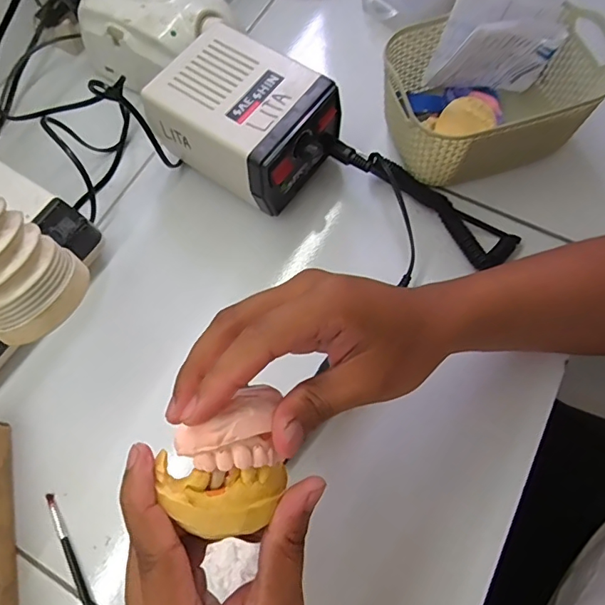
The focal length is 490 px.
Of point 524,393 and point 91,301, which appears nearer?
point 524,393

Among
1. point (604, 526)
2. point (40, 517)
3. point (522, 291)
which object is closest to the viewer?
point (522, 291)

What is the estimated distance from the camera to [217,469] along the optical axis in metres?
0.217

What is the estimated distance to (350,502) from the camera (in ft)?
1.214

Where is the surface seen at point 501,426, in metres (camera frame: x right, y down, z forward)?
(0.155, 0.096, 0.382)

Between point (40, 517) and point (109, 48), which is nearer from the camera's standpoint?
point (40, 517)

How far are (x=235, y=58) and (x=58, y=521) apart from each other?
0.368 m

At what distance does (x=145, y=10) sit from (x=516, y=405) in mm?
453

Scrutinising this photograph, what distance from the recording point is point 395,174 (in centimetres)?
41.6

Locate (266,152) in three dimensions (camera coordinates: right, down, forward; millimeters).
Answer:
(-25, -108, 346)

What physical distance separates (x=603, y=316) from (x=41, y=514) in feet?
1.326

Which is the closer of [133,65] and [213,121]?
[213,121]

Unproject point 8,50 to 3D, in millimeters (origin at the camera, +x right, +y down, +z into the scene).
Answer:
(-303, -260, 498)

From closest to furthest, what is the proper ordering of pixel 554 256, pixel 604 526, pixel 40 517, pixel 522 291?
1. pixel 522 291
2. pixel 554 256
3. pixel 40 517
4. pixel 604 526

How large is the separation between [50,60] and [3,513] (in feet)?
1.428

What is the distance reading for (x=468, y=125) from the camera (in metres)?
0.403

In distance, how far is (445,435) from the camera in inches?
15.25

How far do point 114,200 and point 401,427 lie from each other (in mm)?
319

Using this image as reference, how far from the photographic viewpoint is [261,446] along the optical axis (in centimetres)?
22.2

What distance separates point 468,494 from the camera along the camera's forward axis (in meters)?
0.373

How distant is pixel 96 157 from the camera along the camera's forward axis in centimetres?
44.9

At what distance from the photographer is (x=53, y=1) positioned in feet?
1.555

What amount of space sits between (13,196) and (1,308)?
0.144m
